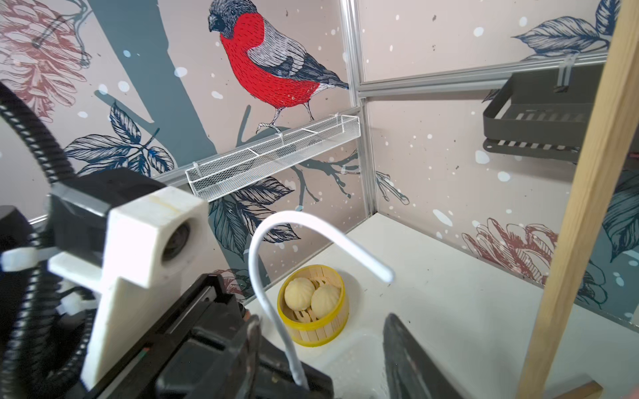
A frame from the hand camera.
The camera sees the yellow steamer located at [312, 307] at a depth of 20.4 in.
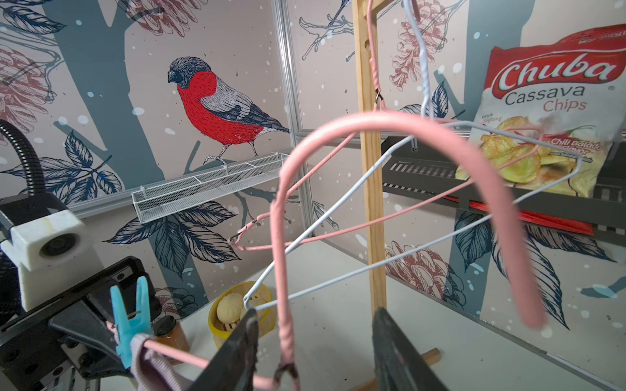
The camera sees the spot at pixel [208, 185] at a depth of 25.5 in.
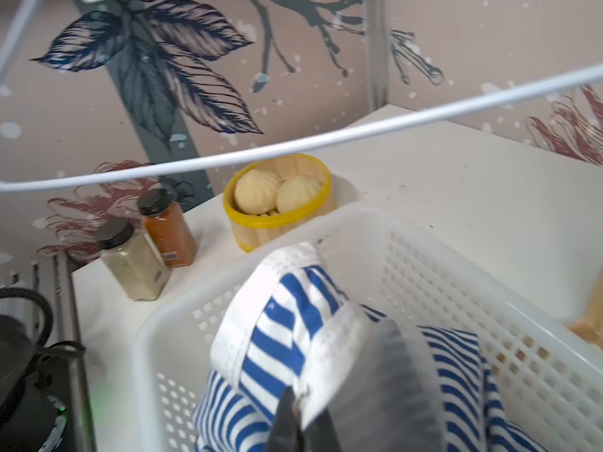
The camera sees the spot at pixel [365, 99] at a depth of 32.6 in.
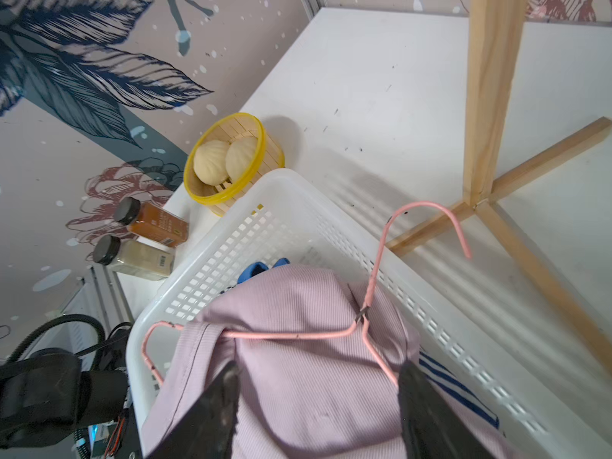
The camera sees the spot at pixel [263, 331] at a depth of 8.6 in.
